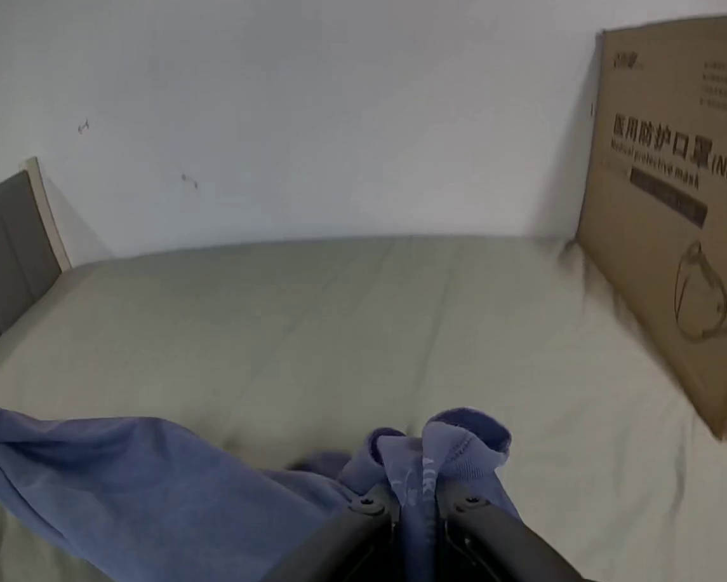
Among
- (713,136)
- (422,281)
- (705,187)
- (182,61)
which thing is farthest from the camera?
(182,61)

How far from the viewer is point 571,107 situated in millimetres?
615

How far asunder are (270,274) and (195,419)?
0.350 meters

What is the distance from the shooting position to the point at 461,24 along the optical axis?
570mm

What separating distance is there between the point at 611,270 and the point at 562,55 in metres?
0.456

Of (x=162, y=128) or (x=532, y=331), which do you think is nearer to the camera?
(x=532, y=331)

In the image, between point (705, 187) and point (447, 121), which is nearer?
point (705, 187)

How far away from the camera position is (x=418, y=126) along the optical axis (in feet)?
2.273

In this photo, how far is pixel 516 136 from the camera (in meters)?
0.671

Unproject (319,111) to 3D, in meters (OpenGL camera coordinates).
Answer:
(-0.101, 0.373, -0.700)

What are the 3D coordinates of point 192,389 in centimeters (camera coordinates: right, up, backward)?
(-22.6, -12.1, -43.0)

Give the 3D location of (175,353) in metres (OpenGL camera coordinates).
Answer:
(-0.285, -0.086, -0.497)

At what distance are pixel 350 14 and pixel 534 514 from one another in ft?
2.744

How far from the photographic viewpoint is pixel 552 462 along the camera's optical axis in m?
0.287

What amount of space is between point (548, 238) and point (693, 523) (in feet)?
2.210

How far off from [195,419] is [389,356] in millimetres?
252

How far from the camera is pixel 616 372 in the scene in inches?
14.80

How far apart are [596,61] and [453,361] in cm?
69.1

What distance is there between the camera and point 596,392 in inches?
13.90

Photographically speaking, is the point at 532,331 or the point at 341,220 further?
the point at 341,220

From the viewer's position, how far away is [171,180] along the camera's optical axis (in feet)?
2.655

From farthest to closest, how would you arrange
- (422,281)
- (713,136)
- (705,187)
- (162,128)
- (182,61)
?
1. (162,128)
2. (182,61)
3. (422,281)
4. (705,187)
5. (713,136)

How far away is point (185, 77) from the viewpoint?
676 millimetres
